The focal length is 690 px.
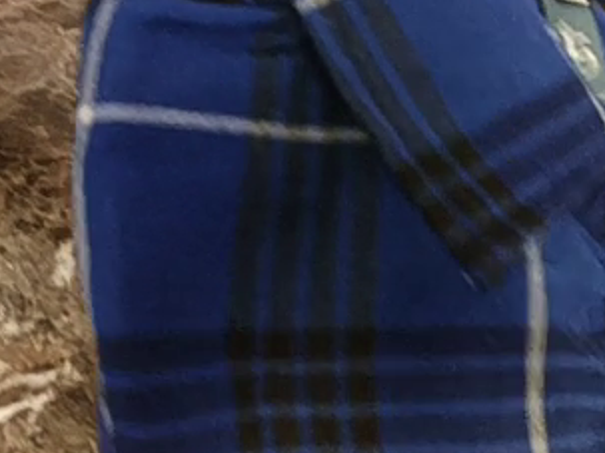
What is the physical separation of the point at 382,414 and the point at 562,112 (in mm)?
81

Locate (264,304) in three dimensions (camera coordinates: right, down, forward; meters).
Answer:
(-0.008, 0.017, 0.149)

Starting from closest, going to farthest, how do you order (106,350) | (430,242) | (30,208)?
(106,350) → (430,242) → (30,208)

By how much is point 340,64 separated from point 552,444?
3.92 inches

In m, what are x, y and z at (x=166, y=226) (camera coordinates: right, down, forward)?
(-0.028, 0.000, 0.138)

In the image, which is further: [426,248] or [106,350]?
[426,248]

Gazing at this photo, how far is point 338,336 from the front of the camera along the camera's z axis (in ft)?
0.499

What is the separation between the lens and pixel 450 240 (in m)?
0.133

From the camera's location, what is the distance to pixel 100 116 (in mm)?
135

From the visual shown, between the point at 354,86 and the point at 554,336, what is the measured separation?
0.073m

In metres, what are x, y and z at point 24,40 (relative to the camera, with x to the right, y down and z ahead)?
(-0.113, -0.071, 0.253)

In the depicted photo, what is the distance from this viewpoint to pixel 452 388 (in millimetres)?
150

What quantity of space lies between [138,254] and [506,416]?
0.088m

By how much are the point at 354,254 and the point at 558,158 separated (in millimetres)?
52

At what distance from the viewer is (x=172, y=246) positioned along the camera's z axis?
5.46 inches

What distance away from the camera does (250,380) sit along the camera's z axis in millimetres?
149

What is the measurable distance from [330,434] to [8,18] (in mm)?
207

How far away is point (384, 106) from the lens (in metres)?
0.144

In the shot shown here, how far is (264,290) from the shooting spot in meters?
0.149

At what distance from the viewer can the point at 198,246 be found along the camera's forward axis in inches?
5.57

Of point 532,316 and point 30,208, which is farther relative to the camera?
point 30,208

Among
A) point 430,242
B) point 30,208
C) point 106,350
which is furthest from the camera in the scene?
point 30,208

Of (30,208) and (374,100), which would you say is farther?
(30,208)
